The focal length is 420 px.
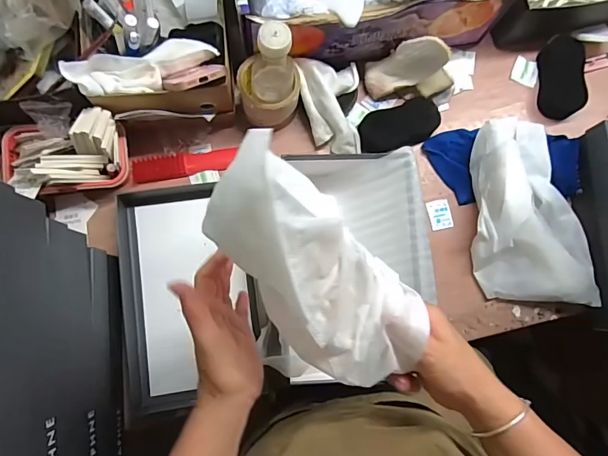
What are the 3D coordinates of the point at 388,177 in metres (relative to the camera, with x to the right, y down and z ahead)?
(0.117, -0.070, 0.579)

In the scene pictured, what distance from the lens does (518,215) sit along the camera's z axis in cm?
58.1

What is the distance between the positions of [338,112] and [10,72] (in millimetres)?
456

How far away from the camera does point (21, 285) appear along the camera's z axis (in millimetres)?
369

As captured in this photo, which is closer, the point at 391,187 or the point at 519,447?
the point at 519,447

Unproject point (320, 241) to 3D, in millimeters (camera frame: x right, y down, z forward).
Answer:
(12, 10, 303)

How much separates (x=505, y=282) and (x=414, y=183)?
212mm

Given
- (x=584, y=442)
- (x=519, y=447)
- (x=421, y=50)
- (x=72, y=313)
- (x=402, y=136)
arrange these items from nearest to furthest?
(x=519, y=447), (x=72, y=313), (x=421, y=50), (x=402, y=136), (x=584, y=442)

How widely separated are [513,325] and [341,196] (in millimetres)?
329

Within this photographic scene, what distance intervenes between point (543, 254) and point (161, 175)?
22.77 inches

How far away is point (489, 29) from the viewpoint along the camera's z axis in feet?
2.199

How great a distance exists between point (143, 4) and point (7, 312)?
0.416m

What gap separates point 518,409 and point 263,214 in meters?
0.278

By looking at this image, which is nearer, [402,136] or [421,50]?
[421,50]

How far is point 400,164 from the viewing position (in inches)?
22.47

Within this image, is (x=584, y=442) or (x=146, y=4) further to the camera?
(x=584, y=442)

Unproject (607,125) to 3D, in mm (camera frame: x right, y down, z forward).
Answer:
(429, -145, 590)

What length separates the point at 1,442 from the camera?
31.5 centimetres

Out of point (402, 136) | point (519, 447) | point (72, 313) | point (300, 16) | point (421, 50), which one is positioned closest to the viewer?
point (519, 447)

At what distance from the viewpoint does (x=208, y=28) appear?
0.587 metres

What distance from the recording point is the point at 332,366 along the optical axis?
0.354 meters

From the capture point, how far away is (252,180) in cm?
25.8

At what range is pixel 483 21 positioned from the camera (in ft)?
2.080
